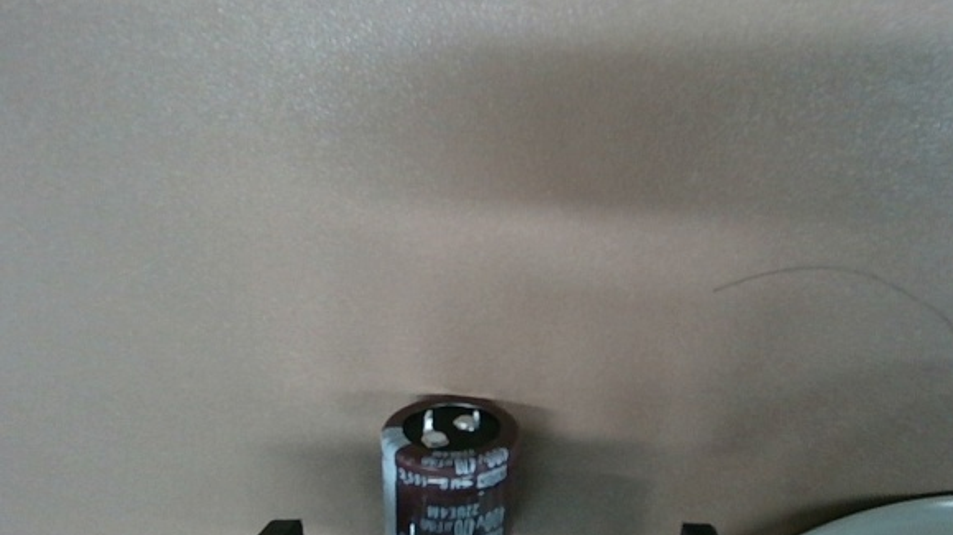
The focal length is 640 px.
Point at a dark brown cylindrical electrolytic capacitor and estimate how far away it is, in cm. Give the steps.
Pixel: (448, 448)
Edge pixels: (385, 516), (509, 516)
Size in pixels = 509 − 385 = 124 px
Actual size ≈ 2.7 cm
Distance = focal length × actual size / size in pixels = 640 × 2.7 / 124 = 13.9 cm
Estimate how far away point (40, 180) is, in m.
0.143
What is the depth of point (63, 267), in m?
0.150
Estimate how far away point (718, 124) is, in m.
0.130
